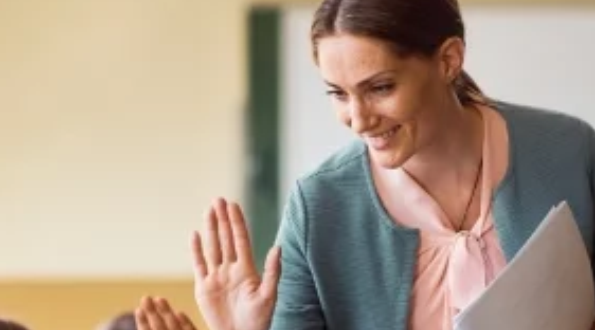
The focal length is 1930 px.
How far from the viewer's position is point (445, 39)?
2327 mm

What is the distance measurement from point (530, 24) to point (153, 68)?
4.77ft

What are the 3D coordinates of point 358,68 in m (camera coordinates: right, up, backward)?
(0.07, 0.11, -2.27)

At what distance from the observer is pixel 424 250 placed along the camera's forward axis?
7.82 feet

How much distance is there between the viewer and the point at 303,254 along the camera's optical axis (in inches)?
94.7

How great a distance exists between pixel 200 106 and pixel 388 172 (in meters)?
5.01

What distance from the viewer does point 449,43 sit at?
2.33 meters

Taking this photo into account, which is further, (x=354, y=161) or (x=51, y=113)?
(x=51, y=113)

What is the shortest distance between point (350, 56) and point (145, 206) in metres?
5.17

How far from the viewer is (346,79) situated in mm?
2279

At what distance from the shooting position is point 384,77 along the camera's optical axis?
2270 millimetres

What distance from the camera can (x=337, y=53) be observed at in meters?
2.29

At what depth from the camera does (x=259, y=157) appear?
734 cm

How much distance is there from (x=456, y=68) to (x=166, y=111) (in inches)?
201

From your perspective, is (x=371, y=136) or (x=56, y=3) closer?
(x=371, y=136)

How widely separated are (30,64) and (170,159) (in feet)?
2.14

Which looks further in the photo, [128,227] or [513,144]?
[128,227]

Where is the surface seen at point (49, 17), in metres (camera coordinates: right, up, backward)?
(-0.95, 0.57, -7.45)

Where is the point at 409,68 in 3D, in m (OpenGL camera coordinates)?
(0.13, 0.11, -2.28)

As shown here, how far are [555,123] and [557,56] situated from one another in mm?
5072

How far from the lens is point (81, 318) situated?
24.1 ft
